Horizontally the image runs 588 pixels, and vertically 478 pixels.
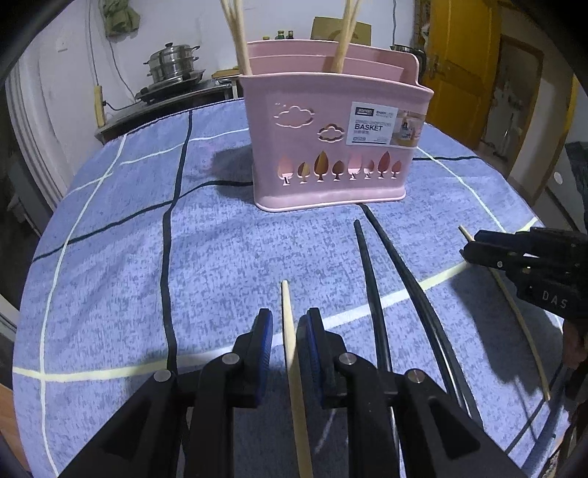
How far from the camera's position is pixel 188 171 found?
226 mm

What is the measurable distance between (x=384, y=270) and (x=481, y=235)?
0.111 meters

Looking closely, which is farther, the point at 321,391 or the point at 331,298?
the point at 331,298

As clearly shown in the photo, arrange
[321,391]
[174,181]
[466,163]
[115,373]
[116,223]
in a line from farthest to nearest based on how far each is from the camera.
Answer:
1. [466,163]
2. [174,181]
3. [116,223]
4. [115,373]
5. [321,391]

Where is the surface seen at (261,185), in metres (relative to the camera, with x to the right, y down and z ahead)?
(-0.024, -0.058, 0.173)

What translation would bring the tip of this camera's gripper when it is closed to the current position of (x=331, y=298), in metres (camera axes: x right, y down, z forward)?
(0.024, -0.010, 0.004)

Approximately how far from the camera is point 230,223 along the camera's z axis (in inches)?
6.73

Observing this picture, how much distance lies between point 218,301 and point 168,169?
7.92 inches

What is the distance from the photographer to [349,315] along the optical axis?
0.417ft

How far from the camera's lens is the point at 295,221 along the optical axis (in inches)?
6.74

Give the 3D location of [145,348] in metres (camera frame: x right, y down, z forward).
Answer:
(-0.091, 0.056, 0.111)

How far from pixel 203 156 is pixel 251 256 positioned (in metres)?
0.181

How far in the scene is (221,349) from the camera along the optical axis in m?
0.115

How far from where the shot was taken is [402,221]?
0.173 meters

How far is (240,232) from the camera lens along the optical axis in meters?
0.165

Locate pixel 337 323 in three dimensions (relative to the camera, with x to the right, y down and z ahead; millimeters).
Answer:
(27, 38, 125)

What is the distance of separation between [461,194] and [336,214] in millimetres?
170

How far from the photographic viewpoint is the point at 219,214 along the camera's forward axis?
0.177m

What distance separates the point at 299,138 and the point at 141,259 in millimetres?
148

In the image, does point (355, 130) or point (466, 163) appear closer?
point (355, 130)

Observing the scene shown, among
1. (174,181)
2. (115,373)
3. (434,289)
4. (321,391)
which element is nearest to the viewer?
(321,391)

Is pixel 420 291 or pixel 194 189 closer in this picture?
pixel 420 291

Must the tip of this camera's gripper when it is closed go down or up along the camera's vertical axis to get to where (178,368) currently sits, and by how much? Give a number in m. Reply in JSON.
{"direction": "down", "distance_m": 0.029}

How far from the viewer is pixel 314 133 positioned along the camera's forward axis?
0.138 m

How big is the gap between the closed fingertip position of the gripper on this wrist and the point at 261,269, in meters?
0.037

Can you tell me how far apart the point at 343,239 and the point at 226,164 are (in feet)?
0.519

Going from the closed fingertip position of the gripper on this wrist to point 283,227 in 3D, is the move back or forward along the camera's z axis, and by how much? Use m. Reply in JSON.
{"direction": "forward", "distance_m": 0.037}
